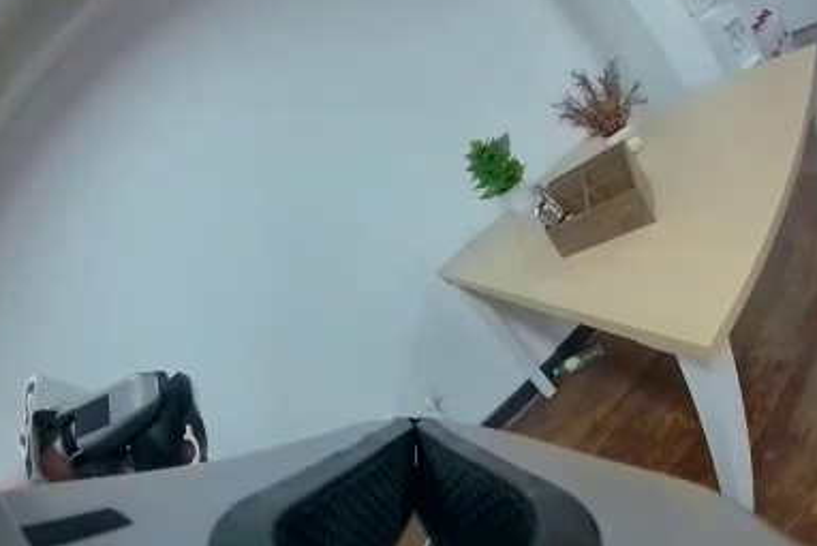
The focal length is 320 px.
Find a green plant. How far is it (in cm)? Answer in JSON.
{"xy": [490, 168], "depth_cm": 102.5}
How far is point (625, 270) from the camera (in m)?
0.444
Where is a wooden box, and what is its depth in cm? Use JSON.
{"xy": [602, 200], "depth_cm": 55.9}
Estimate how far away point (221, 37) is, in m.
1.023
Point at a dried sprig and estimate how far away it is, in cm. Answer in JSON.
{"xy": [597, 103], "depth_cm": 73.9}
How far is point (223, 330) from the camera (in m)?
1.085
